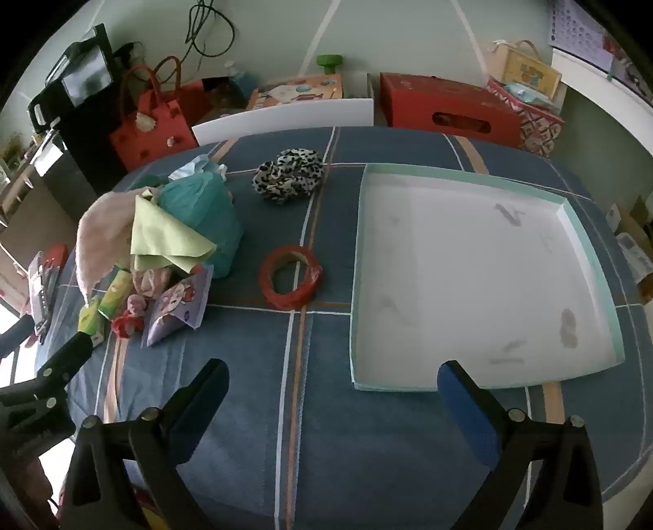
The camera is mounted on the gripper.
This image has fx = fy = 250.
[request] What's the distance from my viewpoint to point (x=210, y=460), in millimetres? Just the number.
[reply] 146
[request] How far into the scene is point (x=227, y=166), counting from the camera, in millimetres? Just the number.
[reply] 346
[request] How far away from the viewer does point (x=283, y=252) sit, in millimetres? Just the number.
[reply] 223
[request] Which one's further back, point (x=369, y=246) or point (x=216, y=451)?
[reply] point (x=369, y=246)
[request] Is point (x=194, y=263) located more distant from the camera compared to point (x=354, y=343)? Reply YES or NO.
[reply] NO
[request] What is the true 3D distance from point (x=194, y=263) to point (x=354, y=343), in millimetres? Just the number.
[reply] 126
